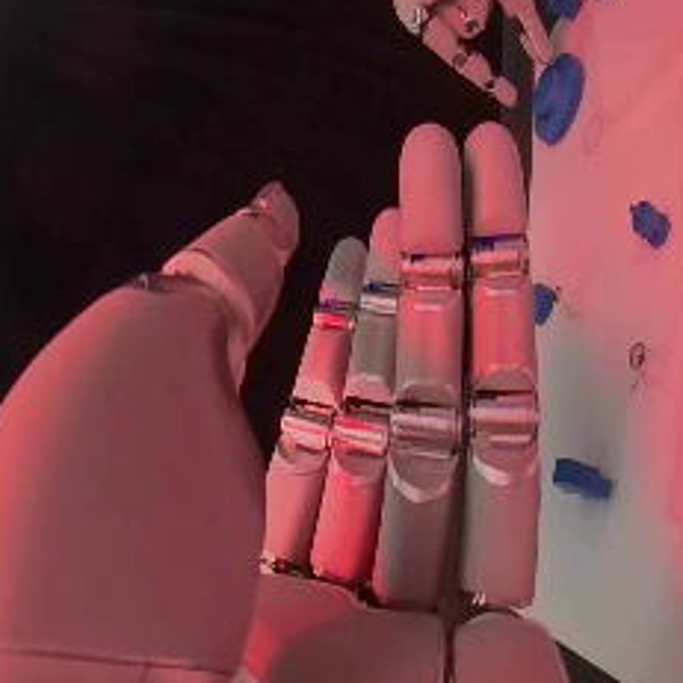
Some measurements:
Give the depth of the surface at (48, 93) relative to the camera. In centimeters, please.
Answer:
59.5 cm
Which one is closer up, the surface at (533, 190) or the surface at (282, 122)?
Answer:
The surface at (533, 190)
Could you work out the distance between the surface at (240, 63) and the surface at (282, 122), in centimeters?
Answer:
13.6 cm
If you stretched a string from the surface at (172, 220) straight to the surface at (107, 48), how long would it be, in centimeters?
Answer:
36.3 cm
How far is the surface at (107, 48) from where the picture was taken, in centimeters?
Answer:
63.4 cm
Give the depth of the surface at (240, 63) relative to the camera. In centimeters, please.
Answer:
68.1 cm
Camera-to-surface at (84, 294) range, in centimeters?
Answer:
56.4 cm
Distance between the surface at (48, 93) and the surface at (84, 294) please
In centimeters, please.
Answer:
37.3 cm
